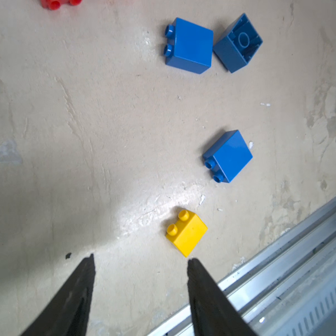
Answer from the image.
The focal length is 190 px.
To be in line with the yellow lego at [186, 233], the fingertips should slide 40mm right.
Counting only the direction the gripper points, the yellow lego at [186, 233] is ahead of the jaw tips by 58mm.
